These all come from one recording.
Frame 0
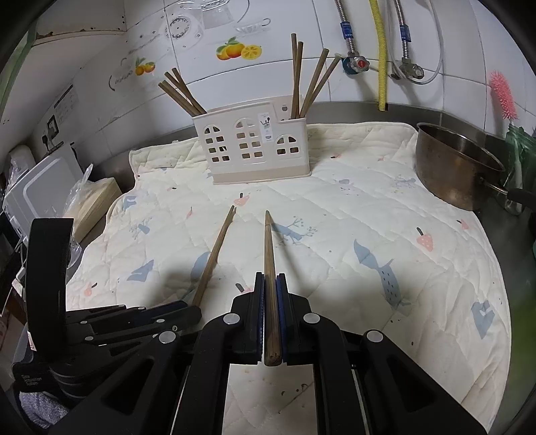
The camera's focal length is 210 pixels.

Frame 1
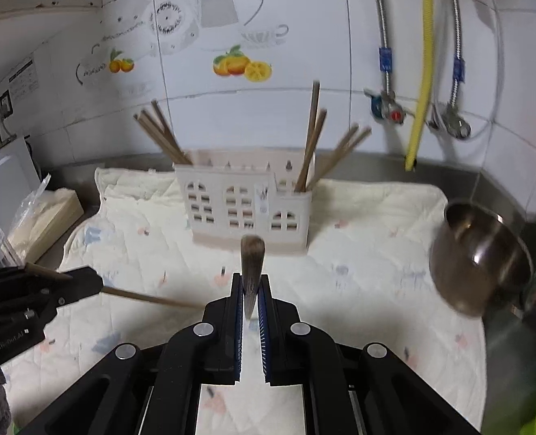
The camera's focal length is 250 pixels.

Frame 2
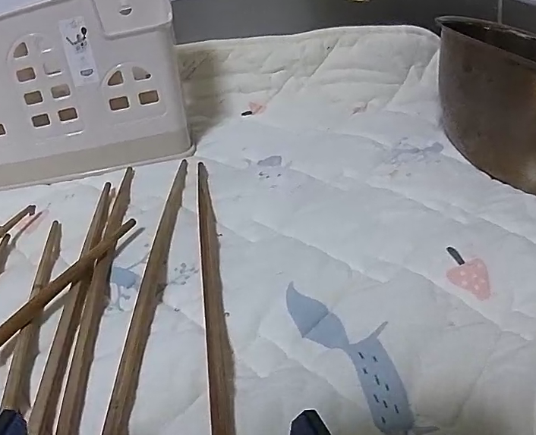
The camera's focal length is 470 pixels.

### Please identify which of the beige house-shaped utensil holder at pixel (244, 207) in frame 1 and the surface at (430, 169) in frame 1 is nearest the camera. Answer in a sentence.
When the beige house-shaped utensil holder at pixel (244, 207) in frame 1 and the surface at (430, 169) in frame 1 are compared by distance to the camera, the closer is the beige house-shaped utensil holder at pixel (244, 207) in frame 1.

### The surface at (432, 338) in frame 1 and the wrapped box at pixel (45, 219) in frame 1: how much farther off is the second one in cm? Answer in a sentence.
The offset in depth of the wrapped box at pixel (45, 219) in frame 1 relative to the surface at (432, 338) in frame 1 is 16.6 cm.

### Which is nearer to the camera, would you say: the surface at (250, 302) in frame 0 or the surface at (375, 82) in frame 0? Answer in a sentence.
Depth-wise, of the surface at (250, 302) in frame 0 and the surface at (375, 82) in frame 0, the nearer is the surface at (250, 302) in frame 0.

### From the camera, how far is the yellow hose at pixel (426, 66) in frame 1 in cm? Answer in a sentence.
The yellow hose at pixel (426, 66) in frame 1 lies at roughly 28.6 cm from the camera.

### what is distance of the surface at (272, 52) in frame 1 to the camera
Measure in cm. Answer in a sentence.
From where the picture was taken, the surface at (272, 52) in frame 1 is about 34.5 cm away.

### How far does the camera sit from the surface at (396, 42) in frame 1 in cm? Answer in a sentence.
The distance from the camera to the surface at (396, 42) in frame 1 is 29.7 cm.

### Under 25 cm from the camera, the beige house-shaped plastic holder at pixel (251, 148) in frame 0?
No.

